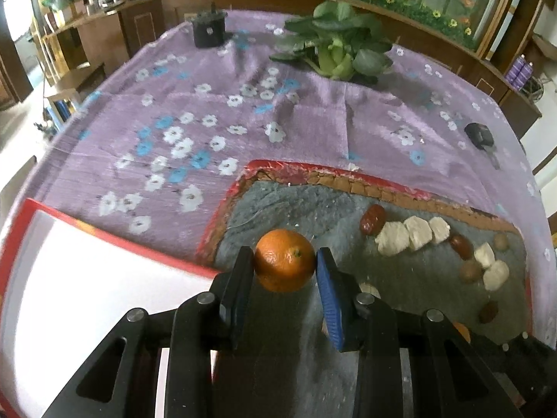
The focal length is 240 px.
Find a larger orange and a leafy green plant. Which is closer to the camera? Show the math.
Larger orange: pixel (285, 262), depth ≈ 11.0 cm
Leafy green plant: pixel (343, 43), depth ≈ 26.5 cm
Comparison: 11.0 < 26.5
Closer: larger orange
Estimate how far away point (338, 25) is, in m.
0.230
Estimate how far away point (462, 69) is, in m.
0.921
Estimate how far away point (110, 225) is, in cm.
17.6
